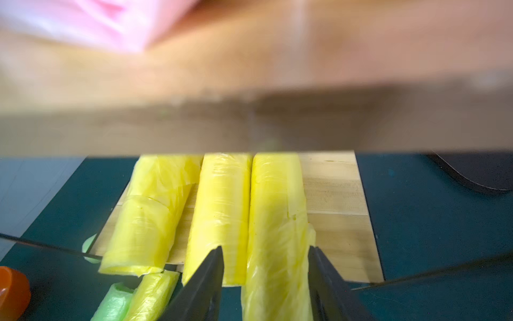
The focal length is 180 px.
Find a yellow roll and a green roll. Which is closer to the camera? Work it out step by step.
Yellow roll: pixel (221, 209), depth ≈ 15.0 cm
Green roll: pixel (113, 309), depth ≈ 28.1 cm
Comparison: 15.0 < 28.1
Closer to the camera: yellow roll
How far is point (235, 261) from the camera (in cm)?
13.1
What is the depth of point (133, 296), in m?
0.288
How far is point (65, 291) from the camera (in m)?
0.342
